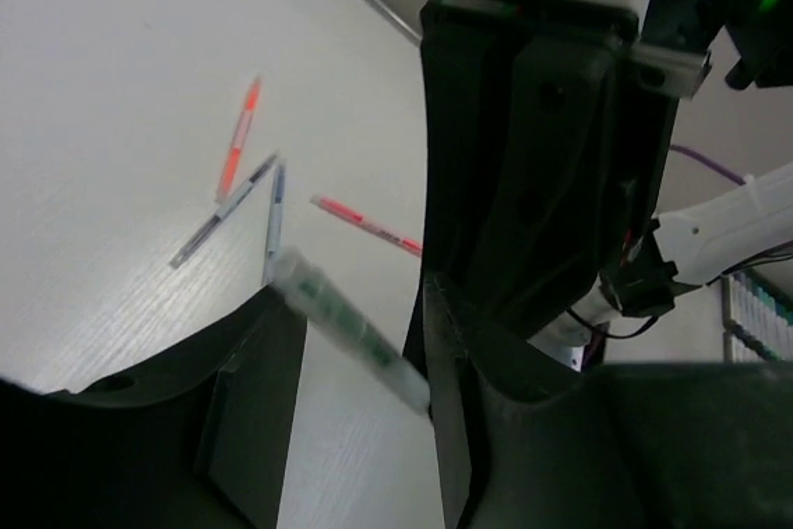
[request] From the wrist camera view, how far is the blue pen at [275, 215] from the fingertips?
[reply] roughly 35.9cm
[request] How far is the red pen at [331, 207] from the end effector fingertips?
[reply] roughly 38.9cm
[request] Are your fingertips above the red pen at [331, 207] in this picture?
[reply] no
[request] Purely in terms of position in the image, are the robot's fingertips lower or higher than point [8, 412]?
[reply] higher
